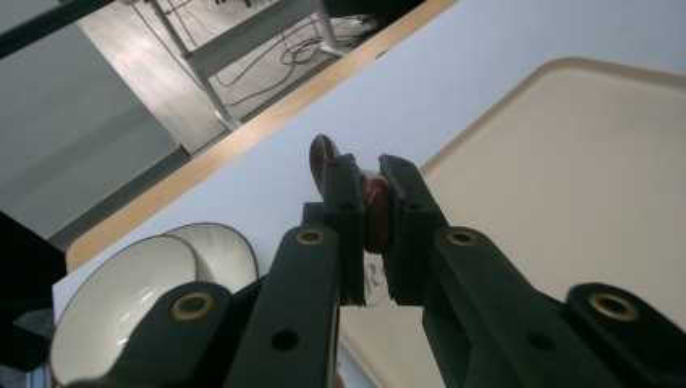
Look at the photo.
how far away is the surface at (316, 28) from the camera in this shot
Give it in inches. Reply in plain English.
The surface at (316, 28) has a depth from the camera of 97.2 in.
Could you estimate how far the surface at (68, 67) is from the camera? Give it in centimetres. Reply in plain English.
The surface at (68, 67) appears at a camera distance of 132.7 cm.
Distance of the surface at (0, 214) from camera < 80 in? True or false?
True.
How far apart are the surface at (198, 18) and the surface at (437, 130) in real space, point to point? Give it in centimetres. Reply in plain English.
As the crow flies, the surface at (198, 18) to the surface at (437, 130) is 343.0 cm.
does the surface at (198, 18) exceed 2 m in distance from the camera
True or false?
True.
